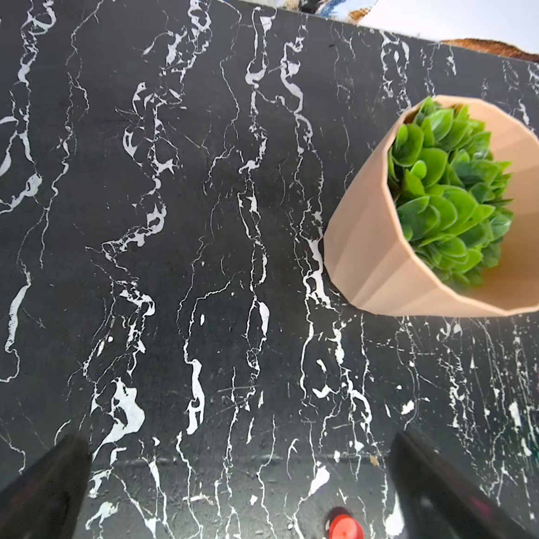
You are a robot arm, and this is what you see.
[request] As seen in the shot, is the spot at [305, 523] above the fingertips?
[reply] No.
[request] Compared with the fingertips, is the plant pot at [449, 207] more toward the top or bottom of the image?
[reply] Top.
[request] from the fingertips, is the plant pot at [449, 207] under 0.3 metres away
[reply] Yes.
